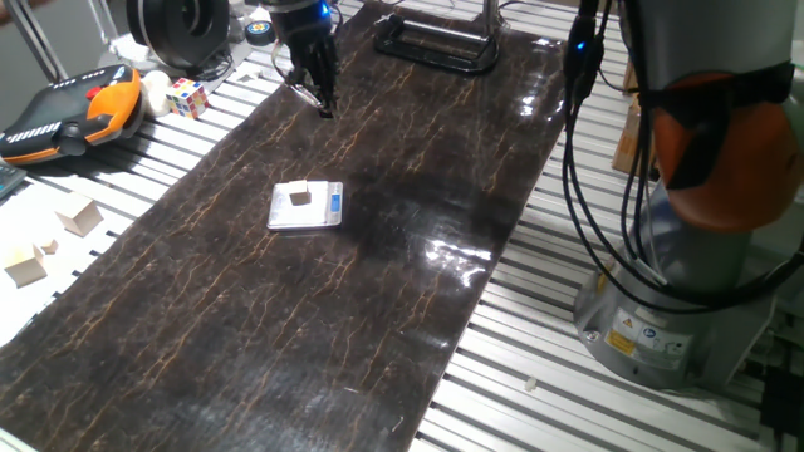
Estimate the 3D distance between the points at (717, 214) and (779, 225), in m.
0.055
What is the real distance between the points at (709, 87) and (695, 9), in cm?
6.3
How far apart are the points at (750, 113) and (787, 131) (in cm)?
3.6
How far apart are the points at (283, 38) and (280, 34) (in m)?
0.005
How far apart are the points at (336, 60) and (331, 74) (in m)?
0.024
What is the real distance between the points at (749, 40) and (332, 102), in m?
0.542
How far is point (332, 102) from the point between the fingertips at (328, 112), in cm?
1.7
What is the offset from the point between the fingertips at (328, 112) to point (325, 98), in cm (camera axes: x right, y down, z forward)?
0.1, -1.3, -3.4
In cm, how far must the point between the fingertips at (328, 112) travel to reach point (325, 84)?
4.3
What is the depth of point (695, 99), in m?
0.480
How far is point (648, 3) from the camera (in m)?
0.482
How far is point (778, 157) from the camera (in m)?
0.475
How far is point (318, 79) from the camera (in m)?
0.789
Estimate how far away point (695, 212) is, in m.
0.513
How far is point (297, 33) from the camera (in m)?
0.724
